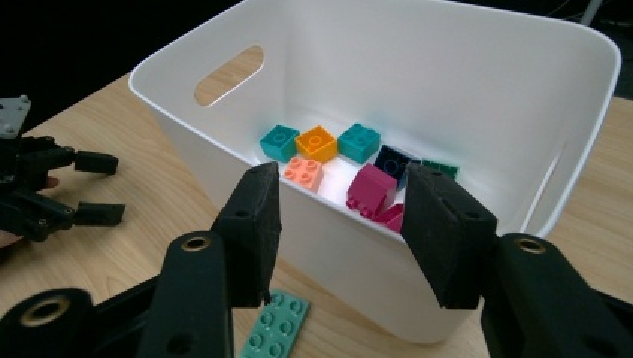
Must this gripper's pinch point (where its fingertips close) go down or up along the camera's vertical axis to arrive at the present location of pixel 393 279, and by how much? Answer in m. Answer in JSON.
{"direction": "down", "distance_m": 0.039}

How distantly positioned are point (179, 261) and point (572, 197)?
0.330m

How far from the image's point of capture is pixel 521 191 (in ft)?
0.861

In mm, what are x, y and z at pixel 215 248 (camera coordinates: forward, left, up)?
(67, 21, -14)

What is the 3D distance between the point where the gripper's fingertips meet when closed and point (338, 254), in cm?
6.5

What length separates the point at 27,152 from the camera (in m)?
0.313

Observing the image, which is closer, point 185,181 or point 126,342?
point 126,342

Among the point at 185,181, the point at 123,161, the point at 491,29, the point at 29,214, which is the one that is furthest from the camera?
the point at 123,161

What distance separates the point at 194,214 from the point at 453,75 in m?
0.266

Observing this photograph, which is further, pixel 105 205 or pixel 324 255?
pixel 105 205

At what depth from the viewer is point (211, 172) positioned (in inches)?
8.43

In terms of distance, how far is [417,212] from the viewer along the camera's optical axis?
9.3cm

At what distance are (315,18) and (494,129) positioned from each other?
183mm

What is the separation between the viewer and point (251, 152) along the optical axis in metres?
0.347

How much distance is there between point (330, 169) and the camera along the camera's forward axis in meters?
0.327

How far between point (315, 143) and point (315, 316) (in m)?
0.159

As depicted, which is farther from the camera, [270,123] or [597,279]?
[270,123]

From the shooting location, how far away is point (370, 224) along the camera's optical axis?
10.0 cm

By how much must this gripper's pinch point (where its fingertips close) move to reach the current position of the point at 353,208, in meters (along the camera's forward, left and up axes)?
(0.177, -0.024, -0.020)

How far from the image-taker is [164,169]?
14.65 inches

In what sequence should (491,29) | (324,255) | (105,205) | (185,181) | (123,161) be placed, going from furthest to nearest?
(123,161) > (185,181) > (105,205) > (491,29) > (324,255)

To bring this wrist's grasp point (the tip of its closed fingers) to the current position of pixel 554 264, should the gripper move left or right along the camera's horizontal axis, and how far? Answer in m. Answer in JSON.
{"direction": "right", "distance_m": 0.037}

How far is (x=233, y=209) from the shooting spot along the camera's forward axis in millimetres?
77

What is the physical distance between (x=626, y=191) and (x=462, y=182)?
0.134 meters

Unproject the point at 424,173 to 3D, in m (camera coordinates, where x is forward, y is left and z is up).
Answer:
(0.095, -0.032, 0.001)

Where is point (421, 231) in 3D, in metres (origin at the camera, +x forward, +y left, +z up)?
(0.090, -0.029, -0.015)

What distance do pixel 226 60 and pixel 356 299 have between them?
0.220m
